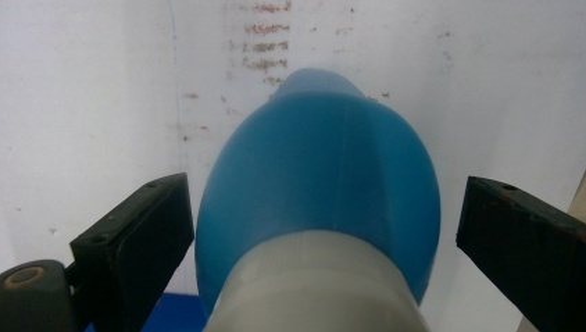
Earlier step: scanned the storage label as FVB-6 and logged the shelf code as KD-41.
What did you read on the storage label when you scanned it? The storage label read FVB-6.
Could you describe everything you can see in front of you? A rounded blue object with an off-white top is in the middle of the view, between two black gripper fingers. Behind it is a whitish surface with reddish-brown marks and small specks. A bit of deeper blue shows at the bottom edge on the left.
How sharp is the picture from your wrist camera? The picture is somewhat soft and grainy, without crisp fine detail.
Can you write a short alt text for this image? A blue object with a pale top sits between two black gripper fingers above a marked white surface.
Is the bottle at pixel (325, 172) set back farther from the camera than pixel (50, 111)? Return JSON. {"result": false}
